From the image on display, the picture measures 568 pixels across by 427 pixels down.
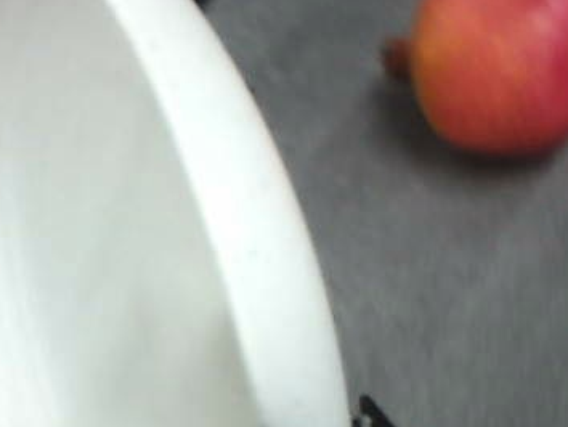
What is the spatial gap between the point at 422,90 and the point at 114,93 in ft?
0.46

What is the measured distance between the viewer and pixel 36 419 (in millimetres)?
230

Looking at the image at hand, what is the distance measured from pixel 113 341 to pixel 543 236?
16.8 cm

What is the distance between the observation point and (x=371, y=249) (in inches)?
11.47

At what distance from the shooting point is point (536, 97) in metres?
0.25

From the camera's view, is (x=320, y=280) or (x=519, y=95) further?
(x=519, y=95)

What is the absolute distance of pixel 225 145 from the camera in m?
0.08

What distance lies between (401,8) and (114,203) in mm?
219

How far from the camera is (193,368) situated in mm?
166

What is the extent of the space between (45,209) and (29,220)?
0.01 metres

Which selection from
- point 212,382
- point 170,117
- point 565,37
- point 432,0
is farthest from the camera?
point 432,0

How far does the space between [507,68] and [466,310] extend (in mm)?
89

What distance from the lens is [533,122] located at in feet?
0.84

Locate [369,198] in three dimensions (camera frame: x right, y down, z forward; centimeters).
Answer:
(3.6, -0.6, 30.4)

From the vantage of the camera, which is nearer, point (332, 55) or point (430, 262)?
point (430, 262)

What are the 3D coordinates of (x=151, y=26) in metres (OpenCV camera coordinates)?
(-0.015, -0.021, 0.085)

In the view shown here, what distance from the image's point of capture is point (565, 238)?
0.899 ft

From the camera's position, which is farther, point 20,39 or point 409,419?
point 409,419

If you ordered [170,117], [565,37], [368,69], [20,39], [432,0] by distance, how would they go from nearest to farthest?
[170,117] < [20,39] < [565,37] < [432,0] < [368,69]

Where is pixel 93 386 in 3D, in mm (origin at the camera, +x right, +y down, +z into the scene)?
(-54, 49, 208)

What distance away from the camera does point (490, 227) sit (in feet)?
0.93

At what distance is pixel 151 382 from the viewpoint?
0.600ft

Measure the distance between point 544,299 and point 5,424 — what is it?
19.0cm
